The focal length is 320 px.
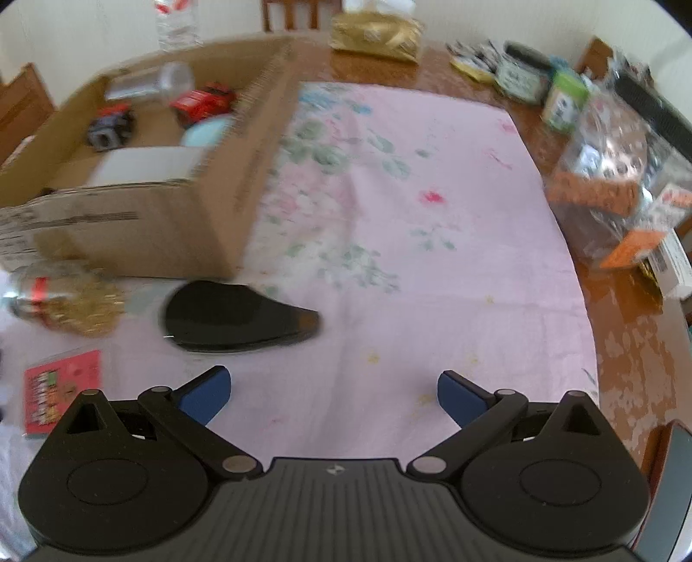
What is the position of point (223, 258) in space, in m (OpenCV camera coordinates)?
(-0.056, -0.019, 0.154)

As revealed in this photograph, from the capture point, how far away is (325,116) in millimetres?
264

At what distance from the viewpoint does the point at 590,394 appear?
0.14 m

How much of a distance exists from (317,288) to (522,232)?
152 millimetres

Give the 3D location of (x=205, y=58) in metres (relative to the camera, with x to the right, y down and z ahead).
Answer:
(-0.134, -0.246, 0.244)

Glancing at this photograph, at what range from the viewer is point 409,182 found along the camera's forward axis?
220 millimetres

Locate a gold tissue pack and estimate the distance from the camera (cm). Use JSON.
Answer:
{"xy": [376, 34], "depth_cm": 33.3}

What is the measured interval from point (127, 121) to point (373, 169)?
0.24 meters

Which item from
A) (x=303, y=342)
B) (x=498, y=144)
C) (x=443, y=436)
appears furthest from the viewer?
(x=498, y=144)

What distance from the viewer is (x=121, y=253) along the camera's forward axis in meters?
0.15

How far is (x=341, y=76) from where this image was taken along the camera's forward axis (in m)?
0.32

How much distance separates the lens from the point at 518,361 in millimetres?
155

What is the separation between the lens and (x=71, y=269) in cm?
14.3

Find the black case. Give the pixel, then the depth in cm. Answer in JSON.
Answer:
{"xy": [233, 317], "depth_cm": 15.9}

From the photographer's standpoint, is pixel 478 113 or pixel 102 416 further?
pixel 478 113

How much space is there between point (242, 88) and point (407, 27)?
0.24 meters

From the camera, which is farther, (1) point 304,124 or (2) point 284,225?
(1) point 304,124

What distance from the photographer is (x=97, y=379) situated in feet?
0.45

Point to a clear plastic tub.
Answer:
(606, 172)

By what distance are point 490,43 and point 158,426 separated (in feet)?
4.58
